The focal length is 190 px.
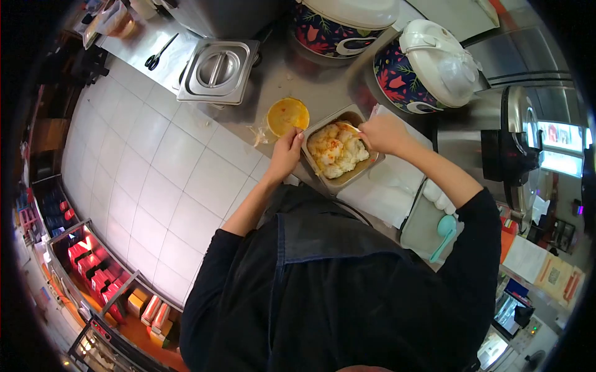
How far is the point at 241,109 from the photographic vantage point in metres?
0.515

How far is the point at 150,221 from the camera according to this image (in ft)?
4.260

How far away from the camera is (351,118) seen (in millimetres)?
442

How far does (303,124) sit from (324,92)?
10.96 inches

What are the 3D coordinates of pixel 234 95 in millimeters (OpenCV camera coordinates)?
(-148, -201, 345)

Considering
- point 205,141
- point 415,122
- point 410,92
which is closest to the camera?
point 410,92

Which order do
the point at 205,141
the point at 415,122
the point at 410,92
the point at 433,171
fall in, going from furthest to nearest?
the point at 205,141, the point at 415,122, the point at 410,92, the point at 433,171

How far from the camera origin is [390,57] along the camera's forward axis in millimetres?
359

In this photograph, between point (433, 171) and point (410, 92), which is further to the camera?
point (410, 92)

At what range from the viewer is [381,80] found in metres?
0.441

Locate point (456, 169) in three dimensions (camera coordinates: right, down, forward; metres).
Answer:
(0.269, -0.039, 0.260)

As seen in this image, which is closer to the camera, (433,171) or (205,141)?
(433,171)

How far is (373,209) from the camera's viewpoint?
0.546m

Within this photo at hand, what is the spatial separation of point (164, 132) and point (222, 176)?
0.651m

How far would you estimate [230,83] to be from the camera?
0.341 metres

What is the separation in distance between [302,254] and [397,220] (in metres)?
0.462

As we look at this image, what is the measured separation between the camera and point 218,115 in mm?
445

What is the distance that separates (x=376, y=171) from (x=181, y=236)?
1571mm

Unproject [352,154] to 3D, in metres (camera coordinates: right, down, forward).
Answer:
(0.121, -0.093, 0.469)

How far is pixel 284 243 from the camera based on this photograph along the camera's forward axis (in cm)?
23.2

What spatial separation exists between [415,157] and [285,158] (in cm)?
24.9

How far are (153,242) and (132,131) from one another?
122.9 centimetres
